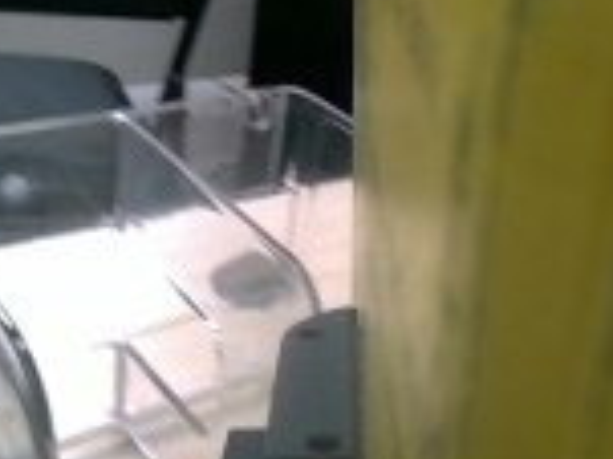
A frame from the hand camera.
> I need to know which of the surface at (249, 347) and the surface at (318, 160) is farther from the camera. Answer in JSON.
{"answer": "surface at (318, 160)"}
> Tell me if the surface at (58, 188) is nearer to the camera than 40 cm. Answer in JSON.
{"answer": true}
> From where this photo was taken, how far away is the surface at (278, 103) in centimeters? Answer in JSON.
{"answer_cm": 36.0}
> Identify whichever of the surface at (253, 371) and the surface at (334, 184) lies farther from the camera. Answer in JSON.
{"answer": "surface at (334, 184)"}
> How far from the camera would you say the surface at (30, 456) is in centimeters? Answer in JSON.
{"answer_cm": 20.8}
